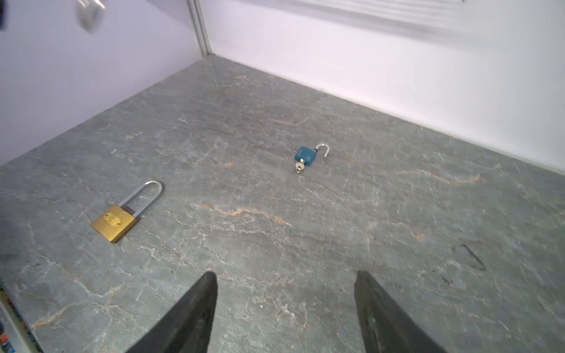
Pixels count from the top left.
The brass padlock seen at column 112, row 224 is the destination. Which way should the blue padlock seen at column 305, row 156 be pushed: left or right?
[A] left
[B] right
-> A
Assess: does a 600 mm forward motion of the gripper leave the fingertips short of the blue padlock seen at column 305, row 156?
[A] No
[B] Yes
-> A
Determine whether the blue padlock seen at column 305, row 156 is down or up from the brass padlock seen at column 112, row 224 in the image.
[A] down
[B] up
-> B
